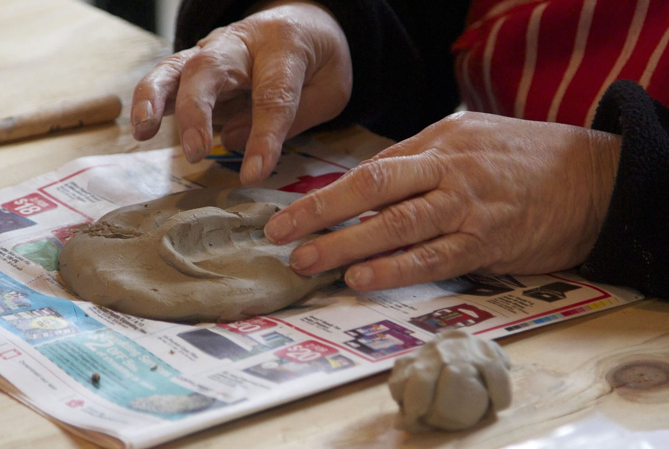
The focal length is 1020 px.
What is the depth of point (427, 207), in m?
0.54
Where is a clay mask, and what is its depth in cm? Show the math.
Pixel: (189, 257)
Opposite edges: (59, 261), (340, 271)
Size in the image = sqrt((340 - 59)^2 + (271 - 261)^2) = 281 px
Real size: about 15.0 cm
Depth = focal length * real size / size in the image = 1020 * 15.0 / 281 = 54.4 cm
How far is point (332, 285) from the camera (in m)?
0.56
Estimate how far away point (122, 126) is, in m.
0.78
